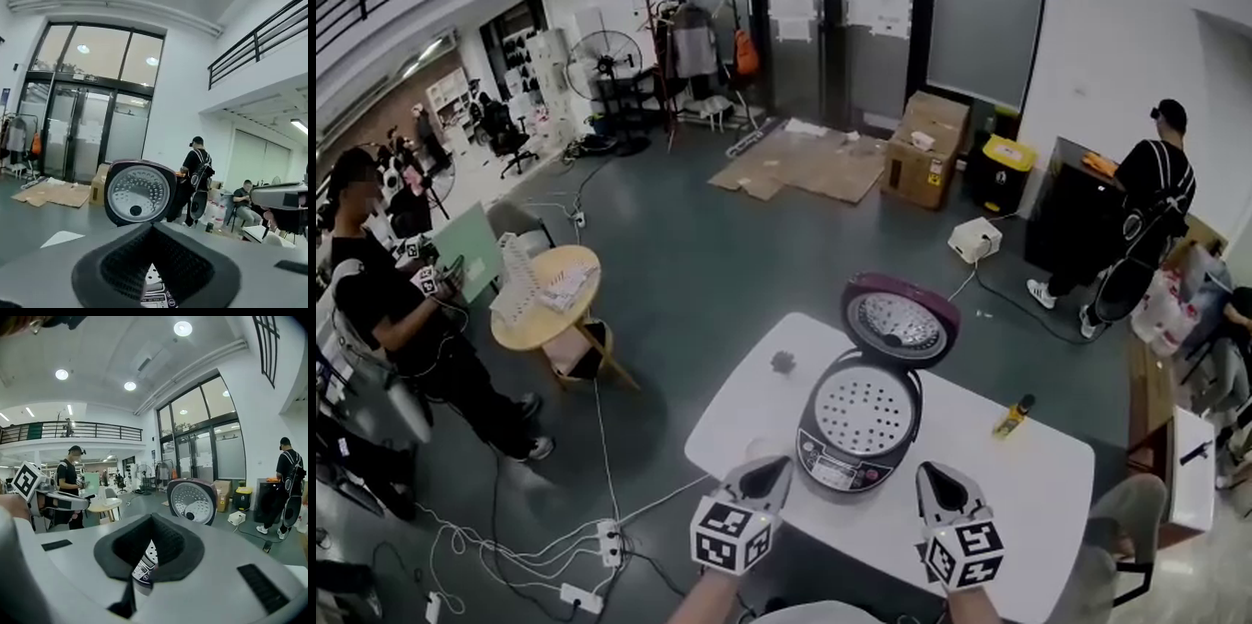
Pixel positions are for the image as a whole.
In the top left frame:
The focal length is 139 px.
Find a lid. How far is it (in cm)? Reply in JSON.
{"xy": [138, 193], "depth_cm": 50.7}
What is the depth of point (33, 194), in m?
2.124
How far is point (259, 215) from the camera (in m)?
2.484
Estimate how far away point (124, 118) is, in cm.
329.9
